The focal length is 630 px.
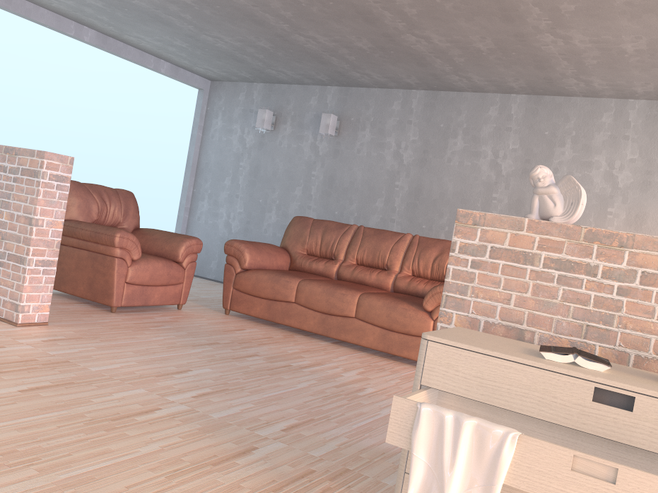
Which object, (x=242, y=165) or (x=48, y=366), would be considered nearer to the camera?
(x=48, y=366)

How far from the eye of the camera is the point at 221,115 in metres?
7.84

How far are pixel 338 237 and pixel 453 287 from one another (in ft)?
11.0

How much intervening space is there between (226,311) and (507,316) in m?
3.49

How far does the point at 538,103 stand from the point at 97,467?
5.15 metres

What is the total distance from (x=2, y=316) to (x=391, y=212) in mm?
3895

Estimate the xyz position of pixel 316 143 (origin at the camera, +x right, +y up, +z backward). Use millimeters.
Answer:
(-143, 1177, -7121)

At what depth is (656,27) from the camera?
3860 mm

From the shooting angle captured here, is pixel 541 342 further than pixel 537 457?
Yes

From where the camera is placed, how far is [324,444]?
8.60 feet

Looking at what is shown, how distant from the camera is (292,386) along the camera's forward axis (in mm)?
3454

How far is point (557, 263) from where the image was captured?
7.37 feet

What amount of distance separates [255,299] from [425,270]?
4.77 ft

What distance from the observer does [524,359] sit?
6.06 feet

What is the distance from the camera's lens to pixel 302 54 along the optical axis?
5.96 metres

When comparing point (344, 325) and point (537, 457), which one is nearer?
point (537, 457)

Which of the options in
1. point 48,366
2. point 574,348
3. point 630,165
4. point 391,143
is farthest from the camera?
point 391,143

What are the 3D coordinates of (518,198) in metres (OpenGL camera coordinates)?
(1.81, 0.46, -5.94)

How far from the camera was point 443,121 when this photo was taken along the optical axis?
6370 millimetres

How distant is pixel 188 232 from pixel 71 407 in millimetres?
5545

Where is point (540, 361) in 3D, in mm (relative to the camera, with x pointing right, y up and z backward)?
(629, -341, -1853)

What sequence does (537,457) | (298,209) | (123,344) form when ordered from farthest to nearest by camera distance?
1. (298,209)
2. (123,344)
3. (537,457)

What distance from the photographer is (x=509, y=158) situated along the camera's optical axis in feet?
19.7
